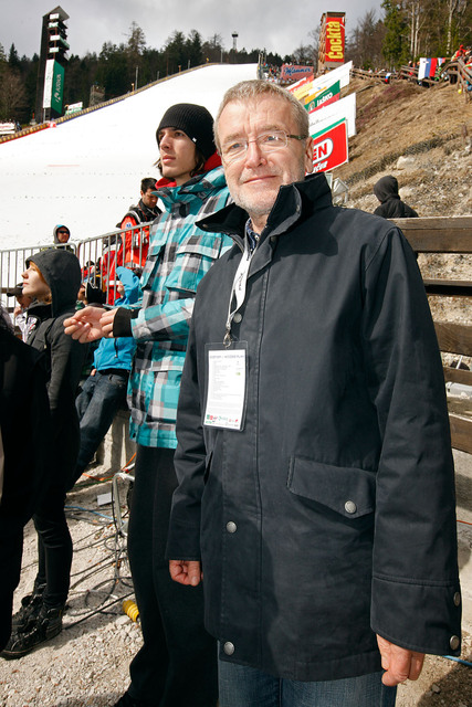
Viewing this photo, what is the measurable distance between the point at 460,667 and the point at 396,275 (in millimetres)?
2171

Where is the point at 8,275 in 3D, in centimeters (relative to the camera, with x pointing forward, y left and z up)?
(923, 446, 153)

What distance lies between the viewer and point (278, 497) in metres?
1.15

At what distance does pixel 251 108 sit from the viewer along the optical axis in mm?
1446

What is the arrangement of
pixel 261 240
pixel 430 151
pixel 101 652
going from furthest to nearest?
pixel 430 151 > pixel 101 652 > pixel 261 240

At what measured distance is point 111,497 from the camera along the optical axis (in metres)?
4.41

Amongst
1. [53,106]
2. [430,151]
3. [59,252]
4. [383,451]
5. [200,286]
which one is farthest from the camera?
[53,106]

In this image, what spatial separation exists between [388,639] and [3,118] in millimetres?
82317

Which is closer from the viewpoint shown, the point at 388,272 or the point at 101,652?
the point at 388,272

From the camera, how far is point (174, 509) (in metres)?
1.51

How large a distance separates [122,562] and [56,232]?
712 cm

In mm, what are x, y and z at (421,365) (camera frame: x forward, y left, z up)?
(1029, -406, -25)

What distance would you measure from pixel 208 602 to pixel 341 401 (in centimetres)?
70

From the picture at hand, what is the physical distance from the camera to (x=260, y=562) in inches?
46.5

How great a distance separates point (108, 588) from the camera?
318 cm

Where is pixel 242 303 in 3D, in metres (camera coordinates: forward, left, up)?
(1.32, -0.02, 0.14)

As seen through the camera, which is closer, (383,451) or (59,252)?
(383,451)

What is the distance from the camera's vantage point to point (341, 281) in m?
1.14

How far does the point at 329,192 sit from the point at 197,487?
985 mm

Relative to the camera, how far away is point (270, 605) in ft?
3.80

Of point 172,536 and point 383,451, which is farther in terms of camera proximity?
point 172,536

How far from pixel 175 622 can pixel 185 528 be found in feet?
1.90

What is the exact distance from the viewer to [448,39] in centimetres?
4047
